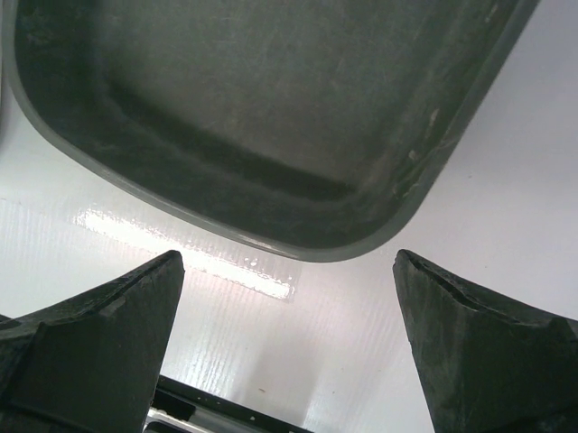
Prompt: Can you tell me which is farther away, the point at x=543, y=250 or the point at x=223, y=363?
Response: the point at x=223, y=363

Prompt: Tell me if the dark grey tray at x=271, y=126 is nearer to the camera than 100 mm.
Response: no

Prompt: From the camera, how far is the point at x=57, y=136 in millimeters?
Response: 206 mm

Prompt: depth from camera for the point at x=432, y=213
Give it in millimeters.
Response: 246 mm

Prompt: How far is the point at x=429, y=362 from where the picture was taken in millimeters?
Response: 112 mm

